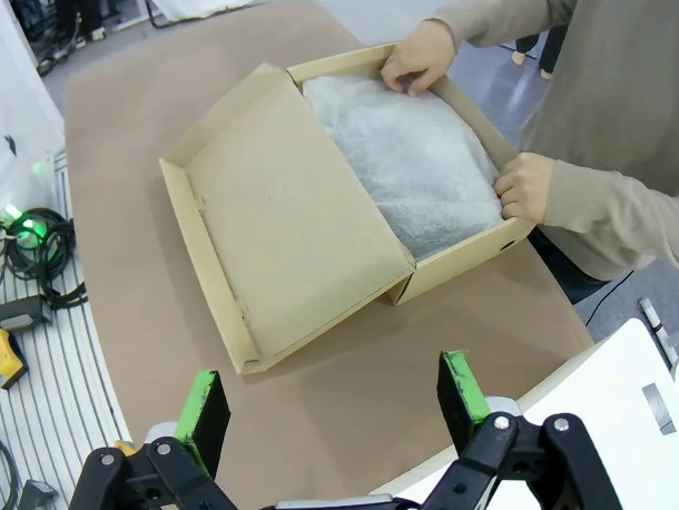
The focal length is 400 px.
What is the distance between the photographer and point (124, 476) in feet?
0.268

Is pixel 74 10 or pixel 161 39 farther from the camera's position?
pixel 74 10

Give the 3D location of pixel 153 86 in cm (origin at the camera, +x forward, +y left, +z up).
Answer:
(66.6, 35.4, 32.2)

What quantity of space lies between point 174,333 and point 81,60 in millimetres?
2651

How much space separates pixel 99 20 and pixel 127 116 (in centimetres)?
243.9

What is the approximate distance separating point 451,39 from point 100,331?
607 millimetres

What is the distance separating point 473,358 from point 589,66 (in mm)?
418

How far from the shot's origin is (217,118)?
531 mm

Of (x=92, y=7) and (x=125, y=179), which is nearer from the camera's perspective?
(x=125, y=179)

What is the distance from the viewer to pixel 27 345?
1.858 feet

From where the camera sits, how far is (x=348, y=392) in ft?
1.463

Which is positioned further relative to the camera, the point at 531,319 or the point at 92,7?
the point at 92,7

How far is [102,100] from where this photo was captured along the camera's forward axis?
0.650 metres

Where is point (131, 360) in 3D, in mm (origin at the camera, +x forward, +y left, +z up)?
(447, 259, -131)

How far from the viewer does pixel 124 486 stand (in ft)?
0.264

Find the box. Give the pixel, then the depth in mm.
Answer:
[293,219], 460 mm

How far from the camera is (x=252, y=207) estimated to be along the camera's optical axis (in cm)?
49.2

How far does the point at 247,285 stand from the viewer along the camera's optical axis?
48.4 cm
